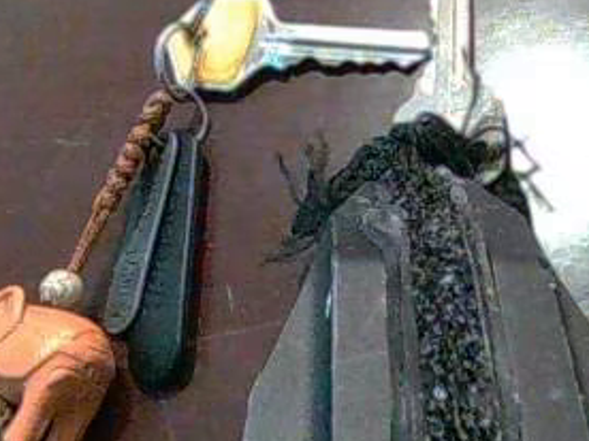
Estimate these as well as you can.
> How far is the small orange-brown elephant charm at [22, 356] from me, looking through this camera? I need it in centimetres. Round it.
Around 13 centimetres.
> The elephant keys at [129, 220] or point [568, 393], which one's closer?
Point [568, 393], it seems.
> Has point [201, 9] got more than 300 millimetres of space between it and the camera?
No
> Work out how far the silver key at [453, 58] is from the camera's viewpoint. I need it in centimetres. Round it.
Approximately 14 centimetres.
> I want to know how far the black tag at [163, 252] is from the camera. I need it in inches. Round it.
Roughly 6 inches from the viewpoint.
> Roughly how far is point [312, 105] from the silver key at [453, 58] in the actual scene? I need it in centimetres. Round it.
roughly 3 centimetres
